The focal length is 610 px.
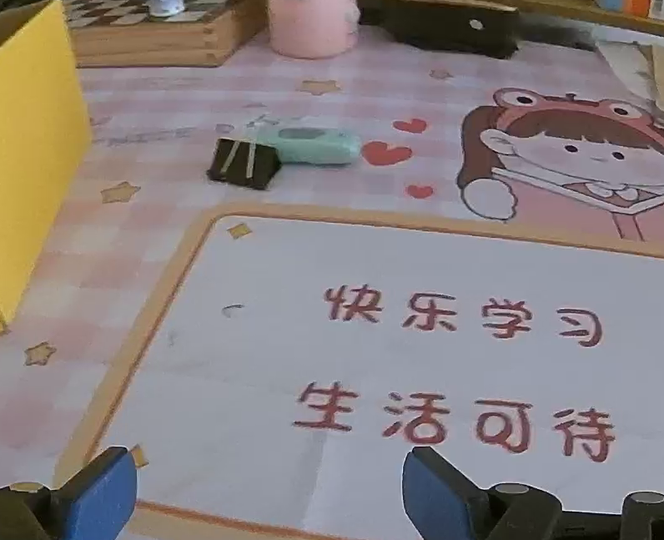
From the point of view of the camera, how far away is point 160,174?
400 mm

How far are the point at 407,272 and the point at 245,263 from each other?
0.084m

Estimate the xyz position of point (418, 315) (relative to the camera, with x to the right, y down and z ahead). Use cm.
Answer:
(4.1, 2.1, 29.1)

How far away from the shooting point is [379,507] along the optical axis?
0.707ft

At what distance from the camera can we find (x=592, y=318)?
0.288m

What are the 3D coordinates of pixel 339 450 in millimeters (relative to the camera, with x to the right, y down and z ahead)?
(3, 70, 235)

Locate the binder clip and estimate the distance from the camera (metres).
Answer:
(242, 162), 0.380 metres

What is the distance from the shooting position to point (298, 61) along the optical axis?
0.548m

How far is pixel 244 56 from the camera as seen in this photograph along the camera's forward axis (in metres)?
0.568

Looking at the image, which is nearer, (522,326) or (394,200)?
(522,326)

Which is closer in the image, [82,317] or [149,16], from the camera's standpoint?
[82,317]

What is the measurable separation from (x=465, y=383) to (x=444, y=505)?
0.161m

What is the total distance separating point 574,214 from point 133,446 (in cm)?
27.6

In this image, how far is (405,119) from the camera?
1.483 feet

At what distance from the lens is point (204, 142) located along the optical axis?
1.414ft

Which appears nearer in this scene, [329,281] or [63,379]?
[63,379]

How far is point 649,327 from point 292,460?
18.7cm

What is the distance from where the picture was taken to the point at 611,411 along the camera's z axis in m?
0.245
